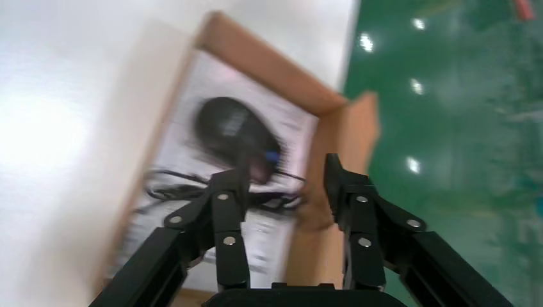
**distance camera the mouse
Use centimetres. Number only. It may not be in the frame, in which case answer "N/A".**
29.4

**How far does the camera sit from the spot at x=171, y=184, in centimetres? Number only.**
26.7

